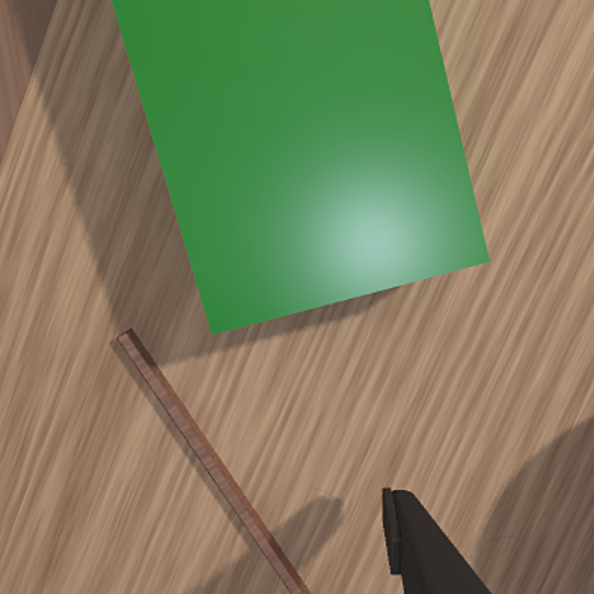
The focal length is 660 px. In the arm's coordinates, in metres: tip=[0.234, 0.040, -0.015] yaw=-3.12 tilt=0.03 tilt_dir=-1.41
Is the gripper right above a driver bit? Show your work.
Driver bit: pixel (220, 475)
Where the gripper would land: (205, 470)
Gap right in the image ≈ 0.004 m
Gap up in the image ≈ 0.000 m
Image right, in the arm's axes = (cos(yaw), sin(yaw)) = (cos(-3.12), sin(-3.12)) = (-1.000, -0.022)
Image up, in the arm's axes = (-sin(yaw), cos(yaw)) = (0.022, -1.000)
Move = gap right × image right + gap up × image up = 0.004 × (-1.000, -0.022) + 0.000 × (0.022, -1.000) = (-0.004, 0.000) m
Target = tip + move = (0.234, 0.040) + (-0.004, 0.000) = (0.230, 0.040) m
Distance to move = √((-0.004)² + 0.000²) = 0.004 m
Lined up (within 0.02 m)? 0.004 < 0.02, so yes
